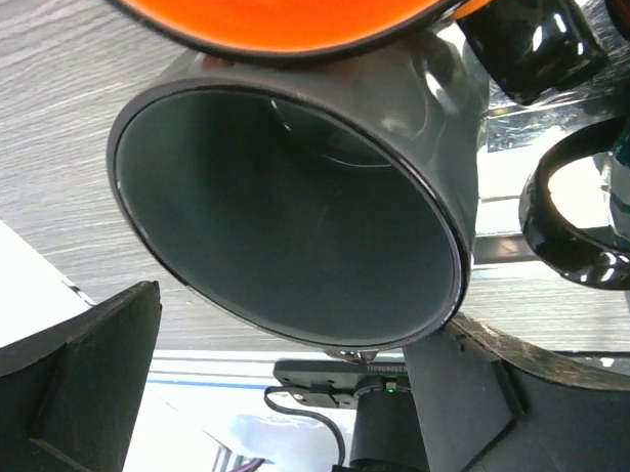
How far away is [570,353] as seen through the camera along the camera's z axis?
0.921 feet

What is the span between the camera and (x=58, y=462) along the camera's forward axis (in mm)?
79

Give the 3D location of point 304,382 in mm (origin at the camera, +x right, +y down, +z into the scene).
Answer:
(-9, 123, 372)

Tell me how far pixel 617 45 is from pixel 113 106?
0.197 meters

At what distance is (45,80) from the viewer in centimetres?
19.6

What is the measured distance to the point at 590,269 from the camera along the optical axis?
11.8 centimetres

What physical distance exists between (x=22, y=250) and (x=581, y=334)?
1.259 feet

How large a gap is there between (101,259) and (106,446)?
0.232m

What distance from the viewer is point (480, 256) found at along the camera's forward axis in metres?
0.231

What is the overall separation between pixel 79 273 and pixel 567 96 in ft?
1.078

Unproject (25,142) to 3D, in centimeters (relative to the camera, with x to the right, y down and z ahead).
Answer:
(-15.9, -5.1, 23.0)

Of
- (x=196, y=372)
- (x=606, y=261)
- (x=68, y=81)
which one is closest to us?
(x=606, y=261)

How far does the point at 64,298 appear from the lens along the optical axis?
1.343 ft

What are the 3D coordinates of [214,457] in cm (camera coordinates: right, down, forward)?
(-14.5, 31.8, 62.1)

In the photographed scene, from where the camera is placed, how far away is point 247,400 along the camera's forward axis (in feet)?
1.500

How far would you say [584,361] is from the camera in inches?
11.14

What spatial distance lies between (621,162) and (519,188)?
45mm

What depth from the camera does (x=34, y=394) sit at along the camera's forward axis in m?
0.071

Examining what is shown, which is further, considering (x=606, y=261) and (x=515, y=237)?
(x=515, y=237)

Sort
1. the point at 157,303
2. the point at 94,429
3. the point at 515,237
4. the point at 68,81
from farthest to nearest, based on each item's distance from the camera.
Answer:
1. the point at 515,237
2. the point at 68,81
3. the point at 157,303
4. the point at 94,429

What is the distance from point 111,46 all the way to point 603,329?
0.288 meters

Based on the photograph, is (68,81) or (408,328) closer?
(408,328)
